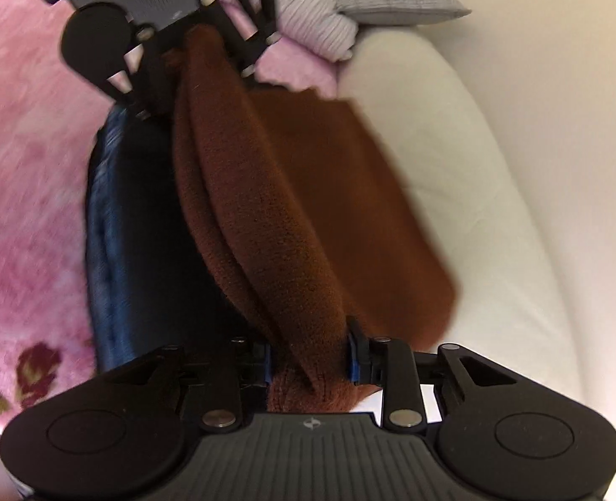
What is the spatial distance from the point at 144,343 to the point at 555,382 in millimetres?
380

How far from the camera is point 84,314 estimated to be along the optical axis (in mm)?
235

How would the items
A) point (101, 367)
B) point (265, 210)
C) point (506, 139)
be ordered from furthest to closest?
point (506, 139), point (101, 367), point (265, 210)

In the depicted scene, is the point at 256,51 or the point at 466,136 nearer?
the point at 256,51

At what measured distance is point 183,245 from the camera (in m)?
0.21

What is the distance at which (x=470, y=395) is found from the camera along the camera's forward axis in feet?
0.20

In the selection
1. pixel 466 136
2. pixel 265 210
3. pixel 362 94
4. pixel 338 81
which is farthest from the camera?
pixel 338 81

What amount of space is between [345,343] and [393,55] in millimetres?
837

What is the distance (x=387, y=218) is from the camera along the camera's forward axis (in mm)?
260

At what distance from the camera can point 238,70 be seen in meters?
0.21

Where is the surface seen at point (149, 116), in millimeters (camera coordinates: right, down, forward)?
(-132, -112, 221)

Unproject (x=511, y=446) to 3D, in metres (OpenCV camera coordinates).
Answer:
(0.038, 0.037, 0.041)

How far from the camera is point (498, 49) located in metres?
0.65

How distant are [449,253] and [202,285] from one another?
27.4 cm

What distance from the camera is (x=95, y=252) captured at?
21.8 centimetres

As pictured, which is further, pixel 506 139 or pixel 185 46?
pixel 506 139

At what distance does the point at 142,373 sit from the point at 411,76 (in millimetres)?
745

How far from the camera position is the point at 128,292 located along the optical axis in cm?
18.8

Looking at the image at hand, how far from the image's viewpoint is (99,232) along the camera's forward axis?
21.4 cm

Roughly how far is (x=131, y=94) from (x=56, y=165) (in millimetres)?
200

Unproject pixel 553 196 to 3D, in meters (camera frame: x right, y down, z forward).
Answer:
(0.431, -0.098, 0.423)

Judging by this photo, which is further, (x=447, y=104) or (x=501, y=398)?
(x=447, y=104)

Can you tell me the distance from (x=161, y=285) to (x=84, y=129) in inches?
11.80
